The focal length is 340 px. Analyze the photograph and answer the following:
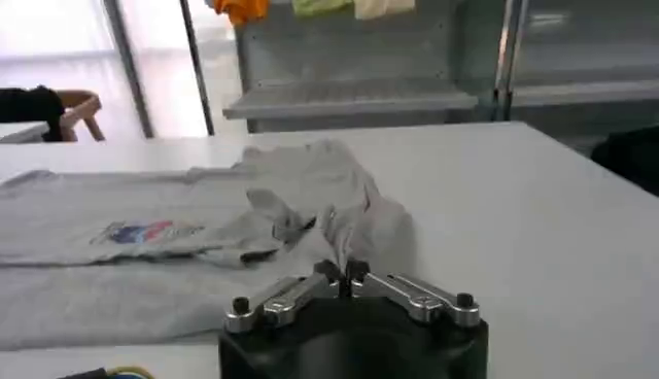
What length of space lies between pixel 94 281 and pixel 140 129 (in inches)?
76.80

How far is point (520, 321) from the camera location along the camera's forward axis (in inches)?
9.59

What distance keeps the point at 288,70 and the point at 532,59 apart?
1.051 meters

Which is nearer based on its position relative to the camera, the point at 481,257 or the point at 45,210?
the point at 481,257

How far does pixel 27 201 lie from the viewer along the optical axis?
0.468 metres

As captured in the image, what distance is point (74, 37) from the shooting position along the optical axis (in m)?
1.763

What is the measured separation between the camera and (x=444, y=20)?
1391 mm

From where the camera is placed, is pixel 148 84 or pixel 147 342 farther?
pixel 148 84

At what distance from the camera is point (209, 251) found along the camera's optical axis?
302mm

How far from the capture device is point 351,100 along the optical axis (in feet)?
4.024

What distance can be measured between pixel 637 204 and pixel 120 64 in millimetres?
2159

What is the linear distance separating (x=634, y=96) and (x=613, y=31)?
43.6 cm

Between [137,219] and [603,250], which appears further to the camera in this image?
[137,219]

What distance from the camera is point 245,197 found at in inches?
17.12

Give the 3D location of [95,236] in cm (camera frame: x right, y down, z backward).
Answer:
(-25.8, 4.3, -36.5)

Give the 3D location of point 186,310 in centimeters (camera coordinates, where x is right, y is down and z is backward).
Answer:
(-10.4, 8.1, -24.1)

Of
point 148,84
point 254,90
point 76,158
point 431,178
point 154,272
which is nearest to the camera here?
point 154,272

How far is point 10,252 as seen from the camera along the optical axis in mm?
344

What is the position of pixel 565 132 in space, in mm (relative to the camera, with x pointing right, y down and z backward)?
(1050, -288, -1528)

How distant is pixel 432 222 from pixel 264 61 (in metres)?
1.372

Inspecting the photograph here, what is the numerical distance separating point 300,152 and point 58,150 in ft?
1.756

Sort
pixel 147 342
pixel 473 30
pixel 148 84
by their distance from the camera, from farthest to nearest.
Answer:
pixel 148 84, pixel 473 30, pixel 147 342

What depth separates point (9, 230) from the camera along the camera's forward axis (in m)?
0.395
